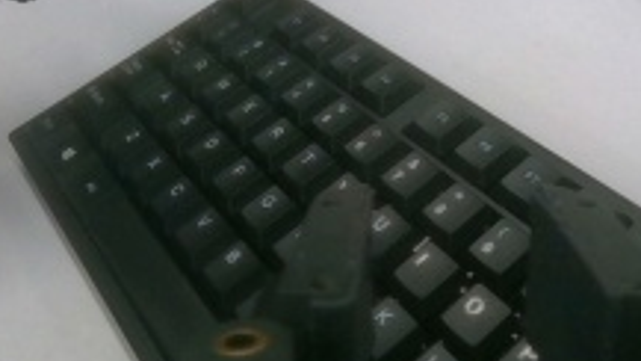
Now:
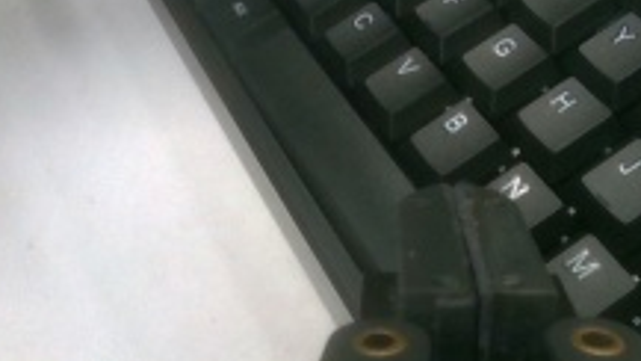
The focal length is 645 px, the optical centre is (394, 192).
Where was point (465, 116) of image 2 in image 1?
[239, 251]
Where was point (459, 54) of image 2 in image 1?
[239, 208]
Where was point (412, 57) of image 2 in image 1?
[208, 213]
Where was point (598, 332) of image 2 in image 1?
on the gripper
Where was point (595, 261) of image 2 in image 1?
hidden
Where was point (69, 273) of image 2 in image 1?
out of view
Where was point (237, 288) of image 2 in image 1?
out of view
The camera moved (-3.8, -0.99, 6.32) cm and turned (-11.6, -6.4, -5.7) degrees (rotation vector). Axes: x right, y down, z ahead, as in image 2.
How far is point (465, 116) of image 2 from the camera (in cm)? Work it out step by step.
In image 1: (239, 251)
Lens distortion: small
With the camera's turn undone = (239, 251) rotated by (11.6, 6.4, 5.7) degrees = (315, 108)
Parallax in x = 315 - 465 = -150 px
Pixels from centre = 315 - 394 = -79 px
Depth = (focal length * move right - pixels from centre * move ahead) / parallax = (645 * (-3.8) - (-79) * 6.32) / (-150) = (-2451 - (-499.28)) / (-150) = -1951.72 / (-150) = 13.0 cm
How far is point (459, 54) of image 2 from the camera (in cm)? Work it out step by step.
In image 1: (239, 208)
Lens distortion: small
With the camera's turn undone = (239, 208) rotated by (11.6, 6.4, 5.7) degrees = (317, 65)
Parallax in x = 317 - 459 = -142 px
Pixels from centre = 317 - 394 = -77 px
Depth = (focal length * move right - pixels from centre * move ahead) / parallax = (645 * (-3.8) - (-77) * 6.32) / (-142) = (-2451 - (-486.64)) / (-142) = -1964.36 / (-142) = 13.8 cm
